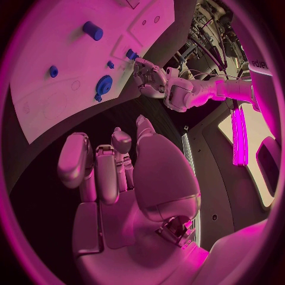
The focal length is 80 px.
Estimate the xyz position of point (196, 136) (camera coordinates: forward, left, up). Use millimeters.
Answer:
(2142, -1770, 153)

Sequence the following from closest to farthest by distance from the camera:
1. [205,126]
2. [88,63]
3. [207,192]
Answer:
1. [88,63]
2. [207,192]
3. [205,126]

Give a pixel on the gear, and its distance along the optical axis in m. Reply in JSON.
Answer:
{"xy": [104, 86], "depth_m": 0.207}

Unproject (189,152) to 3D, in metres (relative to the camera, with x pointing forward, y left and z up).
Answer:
(2.044, -1.422, -0.229)

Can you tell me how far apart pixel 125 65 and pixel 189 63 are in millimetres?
1441

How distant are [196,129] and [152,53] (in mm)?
2742

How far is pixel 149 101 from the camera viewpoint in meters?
2.046

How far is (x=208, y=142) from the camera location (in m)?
1.643

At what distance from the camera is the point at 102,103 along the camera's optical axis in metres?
0.319

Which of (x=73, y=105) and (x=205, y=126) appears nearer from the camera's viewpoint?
(x=73, y=105)

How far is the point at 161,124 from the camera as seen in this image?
6.597 ft

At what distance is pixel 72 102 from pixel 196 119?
3178 mm

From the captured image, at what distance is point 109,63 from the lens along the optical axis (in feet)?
0.542

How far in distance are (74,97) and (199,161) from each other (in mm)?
2195

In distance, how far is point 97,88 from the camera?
0.202 meters

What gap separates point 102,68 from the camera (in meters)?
0.163

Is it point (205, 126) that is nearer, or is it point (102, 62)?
point (102, 62)

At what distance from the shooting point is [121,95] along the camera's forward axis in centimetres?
42.4
